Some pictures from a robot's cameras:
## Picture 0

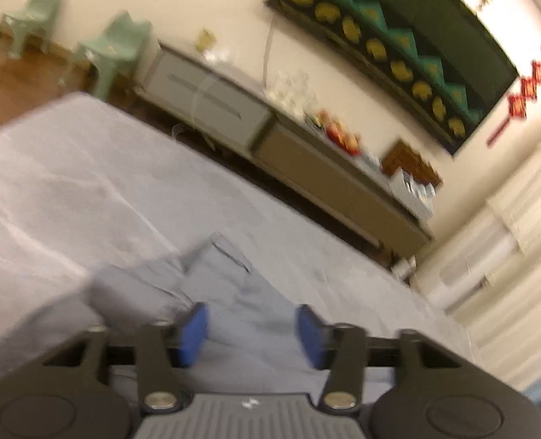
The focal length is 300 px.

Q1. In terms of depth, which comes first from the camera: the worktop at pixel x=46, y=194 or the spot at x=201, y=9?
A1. worktop at pixel x=46, y=194

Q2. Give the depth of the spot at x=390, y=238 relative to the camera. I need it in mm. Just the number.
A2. 1662

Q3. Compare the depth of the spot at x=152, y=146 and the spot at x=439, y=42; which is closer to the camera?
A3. spot at x=152, y=146

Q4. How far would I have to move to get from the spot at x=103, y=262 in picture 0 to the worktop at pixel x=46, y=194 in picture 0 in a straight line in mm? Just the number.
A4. 113

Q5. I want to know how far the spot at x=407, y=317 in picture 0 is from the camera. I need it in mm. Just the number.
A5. 587

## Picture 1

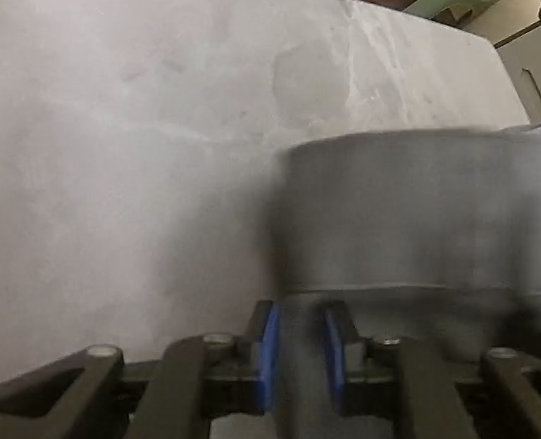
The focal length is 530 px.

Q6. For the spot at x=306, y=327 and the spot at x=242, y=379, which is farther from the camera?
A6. spot at x=306, y=327

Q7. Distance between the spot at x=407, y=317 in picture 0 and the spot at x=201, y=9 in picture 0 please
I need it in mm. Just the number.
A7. 1757

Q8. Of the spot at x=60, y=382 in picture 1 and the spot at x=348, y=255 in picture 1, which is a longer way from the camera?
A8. spot at x=348, y=255 in picture 1

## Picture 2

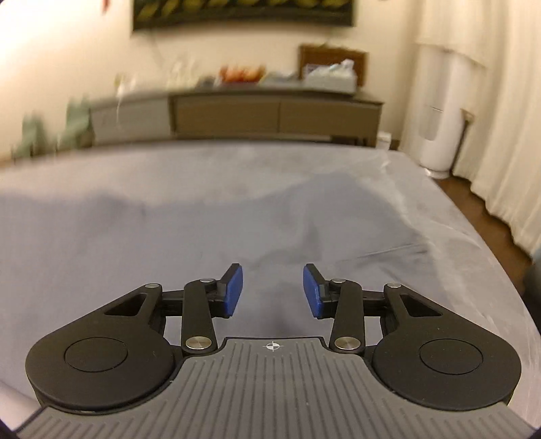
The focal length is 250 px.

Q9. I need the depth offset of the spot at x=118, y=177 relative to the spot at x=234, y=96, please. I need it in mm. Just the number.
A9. -803

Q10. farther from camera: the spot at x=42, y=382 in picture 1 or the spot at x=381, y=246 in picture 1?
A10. spot at x=381, y=246 in picture 1

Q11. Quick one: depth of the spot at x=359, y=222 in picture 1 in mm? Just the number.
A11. 161

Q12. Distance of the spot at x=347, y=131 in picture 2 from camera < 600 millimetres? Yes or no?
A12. no

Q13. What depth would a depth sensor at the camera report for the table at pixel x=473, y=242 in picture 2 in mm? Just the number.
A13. 300

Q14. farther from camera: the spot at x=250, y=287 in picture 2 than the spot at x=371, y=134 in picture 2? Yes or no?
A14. no

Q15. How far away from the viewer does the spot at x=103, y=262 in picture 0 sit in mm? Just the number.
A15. 262

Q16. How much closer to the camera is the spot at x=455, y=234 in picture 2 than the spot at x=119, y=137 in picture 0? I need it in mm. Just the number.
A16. 112

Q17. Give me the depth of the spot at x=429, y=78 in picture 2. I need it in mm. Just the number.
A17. 1102

